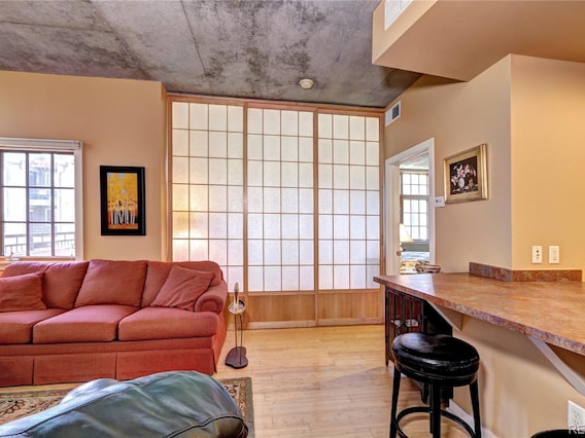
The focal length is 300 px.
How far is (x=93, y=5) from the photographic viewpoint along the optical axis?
7.30 feet

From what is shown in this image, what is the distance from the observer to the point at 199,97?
144 inches

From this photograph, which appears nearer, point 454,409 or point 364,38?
point 454,409

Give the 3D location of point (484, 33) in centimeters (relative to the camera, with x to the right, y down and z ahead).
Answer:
(109, -105, 166)

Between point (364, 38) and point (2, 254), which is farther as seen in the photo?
point (2, 254)

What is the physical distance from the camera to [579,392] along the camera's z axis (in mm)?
1268

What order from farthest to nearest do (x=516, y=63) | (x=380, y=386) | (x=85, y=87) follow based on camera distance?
(x=85, y=87)
(x=380, y=386)
(x=516, y=63)

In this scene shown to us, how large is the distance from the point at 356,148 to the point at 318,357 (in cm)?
257

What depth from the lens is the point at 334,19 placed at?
2.25m

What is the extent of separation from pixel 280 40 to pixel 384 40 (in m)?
0.97

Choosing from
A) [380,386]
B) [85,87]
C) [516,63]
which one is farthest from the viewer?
[85,87]

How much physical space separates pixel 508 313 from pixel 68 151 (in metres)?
4.08

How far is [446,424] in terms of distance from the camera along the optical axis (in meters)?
1.90

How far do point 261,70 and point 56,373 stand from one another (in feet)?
10.3

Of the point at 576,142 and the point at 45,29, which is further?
the point at 45,29

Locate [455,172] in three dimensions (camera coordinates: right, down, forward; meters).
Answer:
(1.32, -0.38, 2.38)

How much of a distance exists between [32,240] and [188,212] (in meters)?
1.63

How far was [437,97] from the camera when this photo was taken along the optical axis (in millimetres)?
2650

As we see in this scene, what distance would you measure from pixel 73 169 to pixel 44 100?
756 mm

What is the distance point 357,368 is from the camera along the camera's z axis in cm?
262

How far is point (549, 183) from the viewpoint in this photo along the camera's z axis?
1870mm

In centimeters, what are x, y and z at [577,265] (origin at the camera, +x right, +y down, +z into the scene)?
(185, 30, 188)

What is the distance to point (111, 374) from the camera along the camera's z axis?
2448 mm
